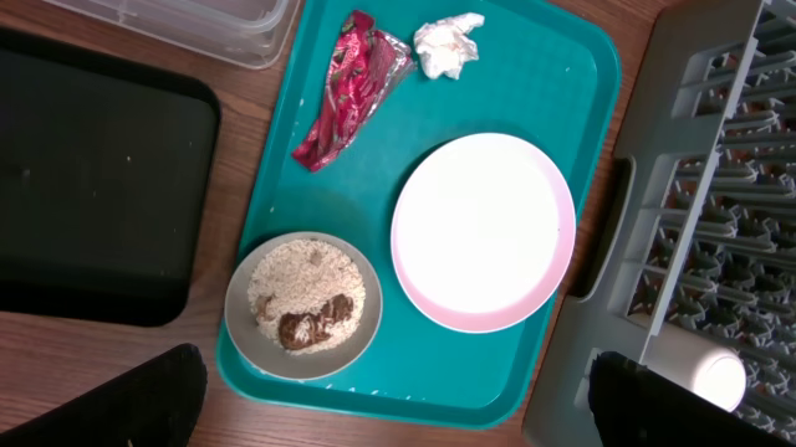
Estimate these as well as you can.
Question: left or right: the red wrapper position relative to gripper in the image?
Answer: left

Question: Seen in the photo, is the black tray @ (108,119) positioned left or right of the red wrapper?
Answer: left

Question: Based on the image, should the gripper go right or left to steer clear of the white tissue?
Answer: left

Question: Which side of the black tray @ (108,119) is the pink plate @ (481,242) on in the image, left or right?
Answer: right

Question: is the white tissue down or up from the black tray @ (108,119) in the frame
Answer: up

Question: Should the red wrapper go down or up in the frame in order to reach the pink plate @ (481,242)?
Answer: down

